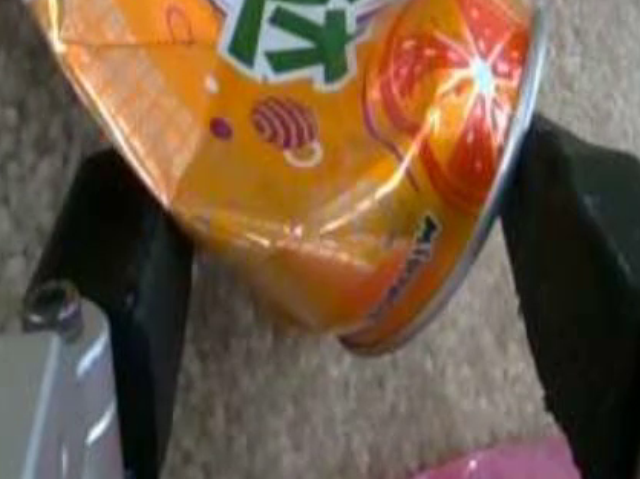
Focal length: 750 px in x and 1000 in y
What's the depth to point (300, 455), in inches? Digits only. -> 5.3
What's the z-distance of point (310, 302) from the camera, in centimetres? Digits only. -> 10.3
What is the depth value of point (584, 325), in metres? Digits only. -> 0.103
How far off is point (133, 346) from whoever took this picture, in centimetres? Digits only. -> 8.7
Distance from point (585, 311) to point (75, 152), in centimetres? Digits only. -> 8.2
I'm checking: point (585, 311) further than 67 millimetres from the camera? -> yes
